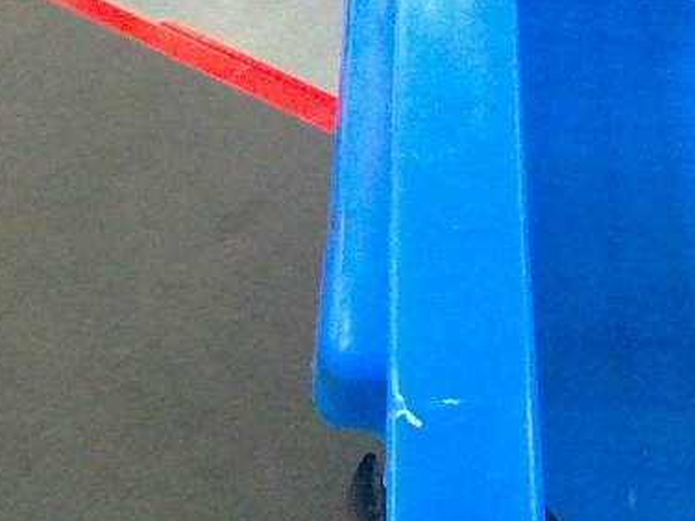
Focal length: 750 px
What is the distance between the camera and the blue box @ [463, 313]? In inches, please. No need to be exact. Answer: 3 inches
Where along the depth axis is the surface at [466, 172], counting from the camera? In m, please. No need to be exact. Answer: 0.08 metres
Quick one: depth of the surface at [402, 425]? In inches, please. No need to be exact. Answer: 3 inches
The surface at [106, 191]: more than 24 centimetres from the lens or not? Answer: Yes
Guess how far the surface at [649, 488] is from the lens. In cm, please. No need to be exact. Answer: 22 centimetres
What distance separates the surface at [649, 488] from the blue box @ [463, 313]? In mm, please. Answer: 181 millimetres
